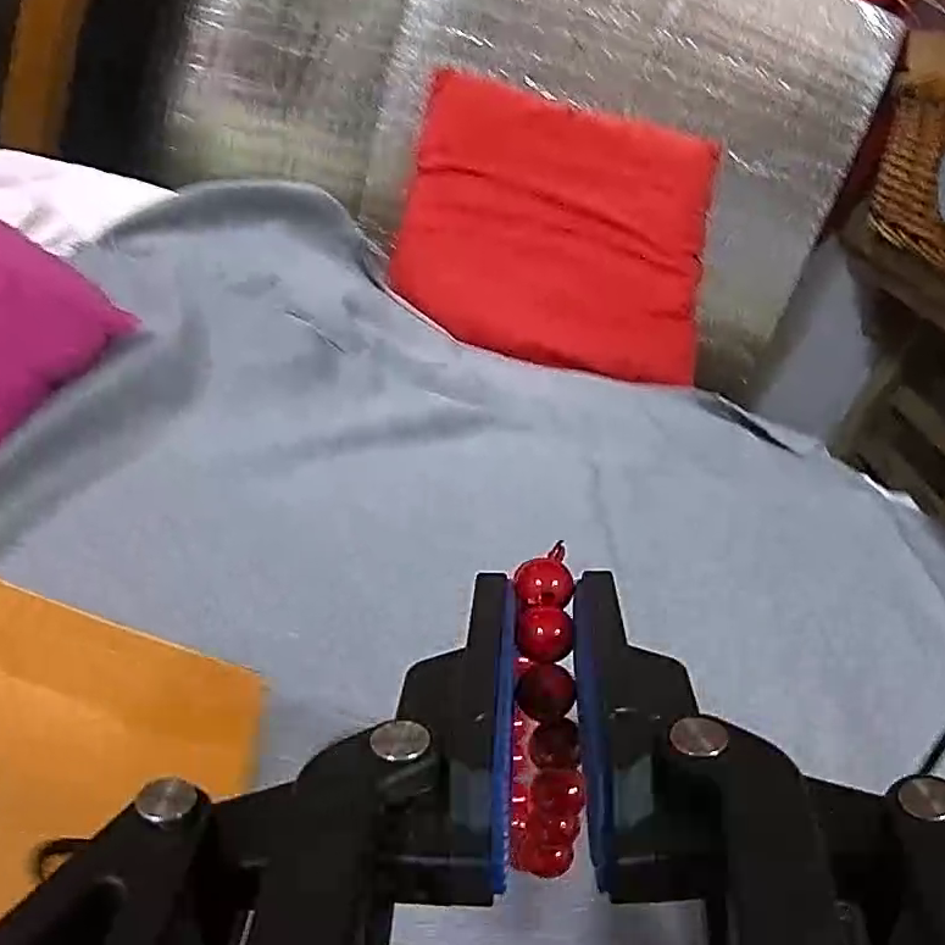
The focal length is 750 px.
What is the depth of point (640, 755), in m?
0.076
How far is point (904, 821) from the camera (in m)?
0.061
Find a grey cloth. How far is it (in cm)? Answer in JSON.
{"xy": [285, 481], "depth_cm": 44.9}
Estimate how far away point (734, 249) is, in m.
1.076
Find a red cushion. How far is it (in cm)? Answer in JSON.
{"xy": [549, 238], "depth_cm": 88.6}
